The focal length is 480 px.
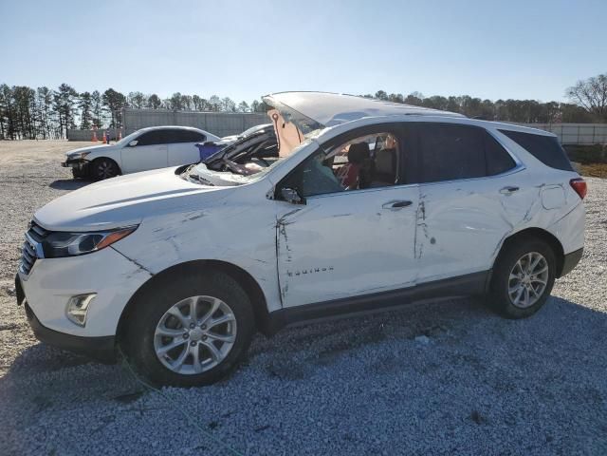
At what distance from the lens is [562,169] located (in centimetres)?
442

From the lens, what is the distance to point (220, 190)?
323cm

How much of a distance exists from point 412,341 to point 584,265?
3.40 m

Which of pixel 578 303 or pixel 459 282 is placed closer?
pixel 459 282

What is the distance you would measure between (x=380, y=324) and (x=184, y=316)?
1.87 m

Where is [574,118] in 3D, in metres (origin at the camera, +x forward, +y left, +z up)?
(74.12, -41.63, 16.84)

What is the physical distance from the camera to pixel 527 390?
10.7 ft

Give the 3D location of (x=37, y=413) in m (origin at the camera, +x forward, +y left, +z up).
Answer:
(2.90, 1.60, -1.11)

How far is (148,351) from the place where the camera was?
9.85 ft

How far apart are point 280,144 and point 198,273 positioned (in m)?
2.38

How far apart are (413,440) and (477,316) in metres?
2.02

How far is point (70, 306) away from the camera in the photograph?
2875mm

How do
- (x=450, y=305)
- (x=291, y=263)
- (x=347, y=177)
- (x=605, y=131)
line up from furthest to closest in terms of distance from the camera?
(x=605, y=131), (x=450, y=305), (x=347, y=177), (x=291, y=263)

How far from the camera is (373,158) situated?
13.1 ft

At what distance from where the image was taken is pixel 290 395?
10.3ft

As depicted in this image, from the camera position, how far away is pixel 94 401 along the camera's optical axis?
304 centimetres

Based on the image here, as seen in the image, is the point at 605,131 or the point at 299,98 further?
the point at 605,131

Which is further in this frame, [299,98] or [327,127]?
[299,98]

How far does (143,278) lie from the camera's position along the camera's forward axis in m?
2.90

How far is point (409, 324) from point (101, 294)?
2599mm

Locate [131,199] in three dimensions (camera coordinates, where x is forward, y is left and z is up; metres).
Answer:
(3.20, 1.14, 0.19)

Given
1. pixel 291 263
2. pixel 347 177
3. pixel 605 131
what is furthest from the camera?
pixel 605 131

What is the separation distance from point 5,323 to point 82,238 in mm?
1844
